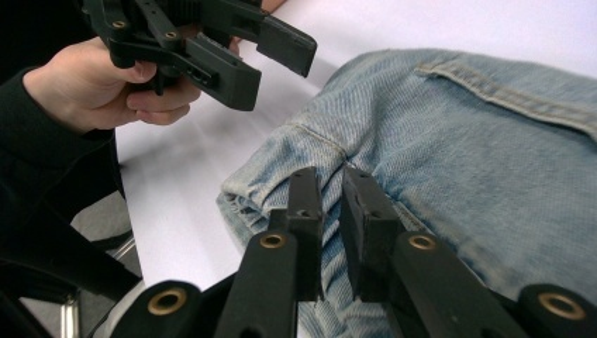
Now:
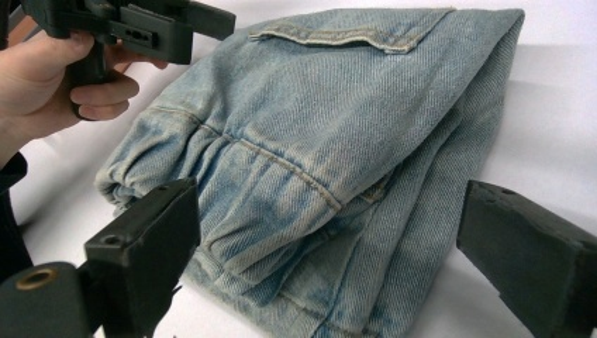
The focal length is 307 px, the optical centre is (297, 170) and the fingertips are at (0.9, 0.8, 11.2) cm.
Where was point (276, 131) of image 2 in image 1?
[443, 208]
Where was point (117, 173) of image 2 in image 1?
[258, 196]
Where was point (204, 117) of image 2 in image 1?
[352, 154]
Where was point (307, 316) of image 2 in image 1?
out of view
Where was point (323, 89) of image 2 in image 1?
[511, 174]
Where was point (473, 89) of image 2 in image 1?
out of view
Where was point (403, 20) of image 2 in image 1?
out of view
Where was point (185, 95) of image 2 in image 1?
[335, 121]
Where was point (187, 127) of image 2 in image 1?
[335, 163]
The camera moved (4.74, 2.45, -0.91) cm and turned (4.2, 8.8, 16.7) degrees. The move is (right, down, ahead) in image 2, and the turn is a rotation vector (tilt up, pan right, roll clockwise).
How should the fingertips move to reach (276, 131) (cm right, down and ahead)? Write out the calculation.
In image 1: (443, 208)
Lens distortion: small
With the camera's turn undone = (443, 208) rotated by (-4.2, -8.8, -16.7) degrees = (398, 193)
Disparity in x = 398 - 276 = 122 px
Pixels from centre = 398 - 297 = 101 px
Depth = (focal length · move right - pixels from centre · move ahead) / disparity = (307 · 4.74 - 101 · (-0.91)) / 122 = (1455.18 - (-91.91)) / 122 = 1547.09 / 122 = 12.7 cm
Right of the camera = (x - centre x) · depth / focal length = (276 - 297) · 12.7 / 307 = -0.9 cm
Down from the camera = (y - centre y) · depth / focal length = (131 - 170) · 12.7 / 307 = -1.6 cm
From the fingertips = (right, down, depth) - fingertips = (-0.9, -1.6, 12.7) - (0.9, 0.8, 11.2) = (-1.8, -2.4, 1.5) cm
Between the fingers? no
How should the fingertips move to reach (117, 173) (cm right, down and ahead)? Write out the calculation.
In image 1: (258, 196)
Lens distortion: small
With the camera's turn undone = (258, 196) rotated by (-4.2, -8.8, -16.7) degrees = (222, 237)
Disparity in x = 222 - 117 = 105 px
Pixels from centre = 222 - 297 = -75 px
Depth = (focal length · move right - pixels from centre · move ahead) / disparity = (307 · 4.74 - (-75) · (-0.91)) / 105 = (1455.18 - 68.25) / 105 = 1386.93 / 105 = 13.2 cm
Right of the camera = (x - centre x) · depth / focal length = (117 - 297) · 13.2 / 307 = -7.7 cm
Down from the camera = (y - centre y) · depth / focal length = (173 - 170) · 13.2 / 307 = 0.1 cm
From the fingertips = (right, down, depth) - fingertips = (-7.7, 0.1, 13.2) - (0.9, 0.8, 11.2) = (-8.6, -0.7, 2.0) cm
Between the fingers? no
